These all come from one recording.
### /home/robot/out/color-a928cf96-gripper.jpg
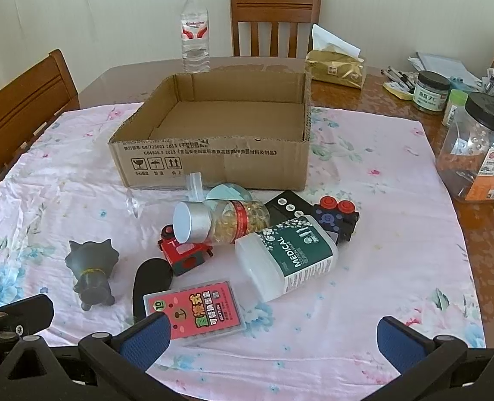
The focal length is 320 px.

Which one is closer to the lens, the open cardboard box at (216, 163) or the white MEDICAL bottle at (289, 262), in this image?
The white MEDICAL bottle.
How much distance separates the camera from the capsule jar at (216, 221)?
Around 294 mm.
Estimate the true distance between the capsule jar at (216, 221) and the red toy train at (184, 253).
Around 51 mm.
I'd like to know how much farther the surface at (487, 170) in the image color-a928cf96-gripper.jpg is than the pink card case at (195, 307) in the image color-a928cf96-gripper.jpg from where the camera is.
Around 61 mm.
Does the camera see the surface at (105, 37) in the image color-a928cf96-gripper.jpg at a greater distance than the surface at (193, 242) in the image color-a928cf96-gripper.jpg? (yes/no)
Yes.
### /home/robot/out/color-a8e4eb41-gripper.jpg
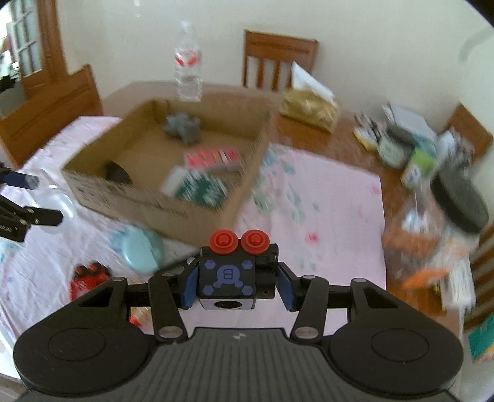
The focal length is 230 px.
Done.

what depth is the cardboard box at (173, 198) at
Around 215 mm.
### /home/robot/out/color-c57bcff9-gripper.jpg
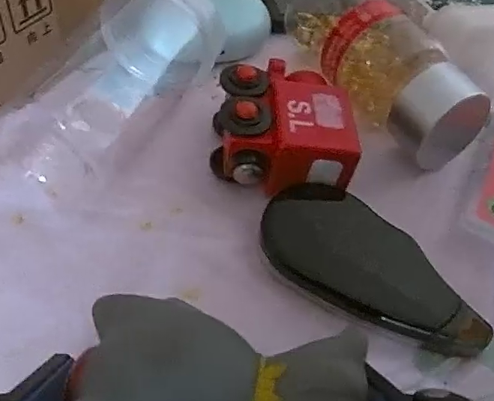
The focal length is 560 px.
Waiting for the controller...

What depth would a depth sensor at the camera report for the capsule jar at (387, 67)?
Around 204 mm.
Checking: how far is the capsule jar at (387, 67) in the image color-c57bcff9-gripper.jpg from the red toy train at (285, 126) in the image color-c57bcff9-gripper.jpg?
Around 51 mm.
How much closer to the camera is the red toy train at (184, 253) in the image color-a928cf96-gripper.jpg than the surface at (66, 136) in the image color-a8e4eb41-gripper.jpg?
135 mm.
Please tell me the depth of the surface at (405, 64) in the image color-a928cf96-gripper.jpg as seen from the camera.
Around 1311 mm.
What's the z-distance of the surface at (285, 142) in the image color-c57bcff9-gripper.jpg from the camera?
Around 184 mm.
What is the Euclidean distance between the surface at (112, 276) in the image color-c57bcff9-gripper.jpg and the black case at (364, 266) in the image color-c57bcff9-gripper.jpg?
Around 82 mm.
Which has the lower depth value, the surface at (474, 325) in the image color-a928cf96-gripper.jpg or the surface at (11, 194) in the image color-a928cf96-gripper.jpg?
The surface at (474, 325) in the image color-a928cf96-gripper.jpg.
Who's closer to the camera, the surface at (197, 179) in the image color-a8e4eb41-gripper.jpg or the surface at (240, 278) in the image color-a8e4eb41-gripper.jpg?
The surface at (240, 278) in the image color-a8e4eb41-gripper.jpg.
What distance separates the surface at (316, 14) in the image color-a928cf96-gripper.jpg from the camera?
Around 1188 mm.
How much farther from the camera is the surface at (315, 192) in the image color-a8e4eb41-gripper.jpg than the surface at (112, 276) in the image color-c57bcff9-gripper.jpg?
163 mm.
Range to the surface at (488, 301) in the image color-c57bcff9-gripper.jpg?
Around 183 mm.
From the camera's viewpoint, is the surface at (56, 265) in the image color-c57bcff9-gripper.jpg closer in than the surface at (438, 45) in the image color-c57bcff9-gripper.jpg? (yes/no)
Yes.
